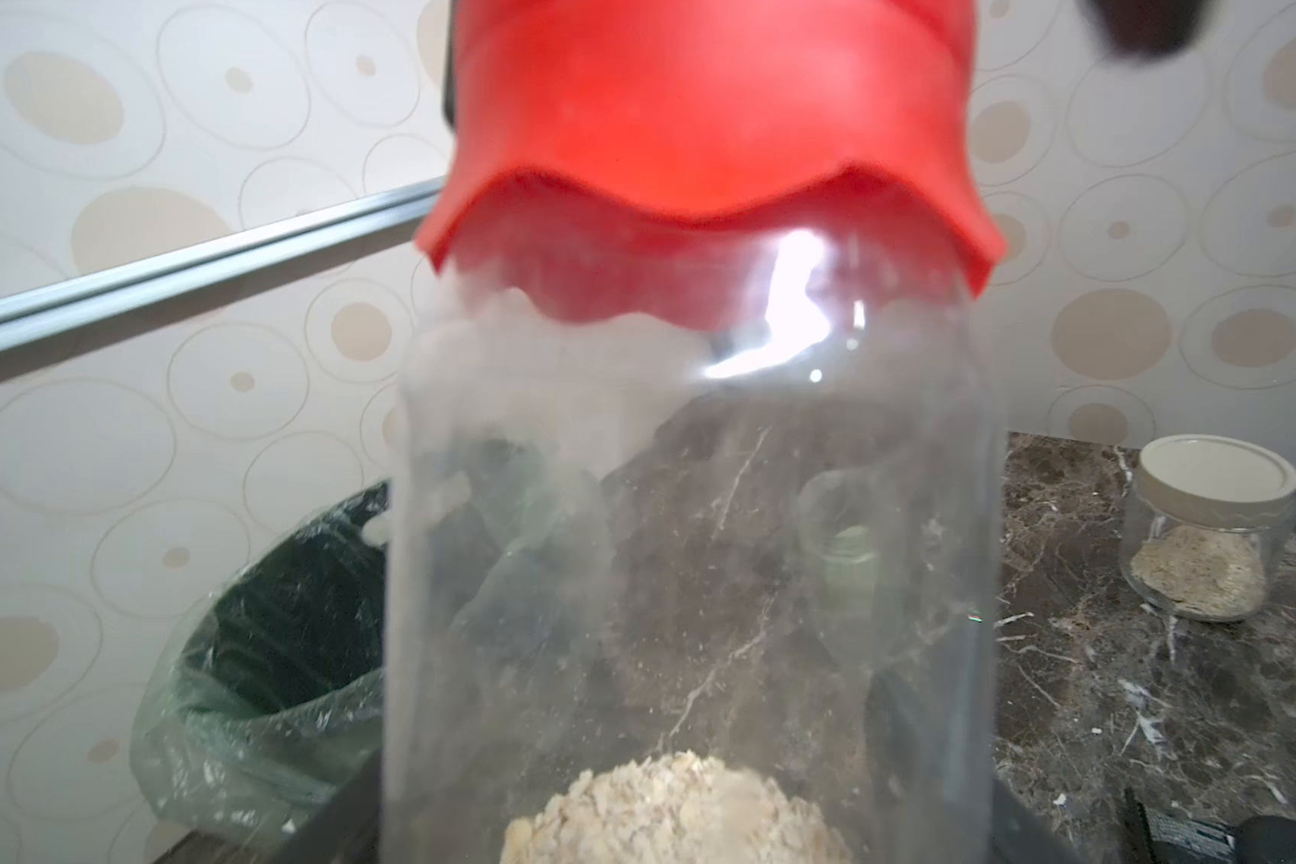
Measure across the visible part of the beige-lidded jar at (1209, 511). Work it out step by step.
Actual size ~ 13.2 cm
Endpoints: (1182, 616), (1229, 438)
Size in pixels = sqrt((1229 - 1182)**2 + (616 - 438)**2) = 184 px
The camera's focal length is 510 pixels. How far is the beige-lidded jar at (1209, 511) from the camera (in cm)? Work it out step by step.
Distance from the camera = focal length * actual size / size in pixels = 510 * 13.2 / 184 = 36.6 cm
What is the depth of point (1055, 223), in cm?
57.5
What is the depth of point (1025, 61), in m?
0.53
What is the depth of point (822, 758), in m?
0.07
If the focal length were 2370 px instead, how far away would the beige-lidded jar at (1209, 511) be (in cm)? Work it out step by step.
Distance from the camera = focal length * actual size / size in pixels = 2370 * 13.2 / 184 = 170.0 cm
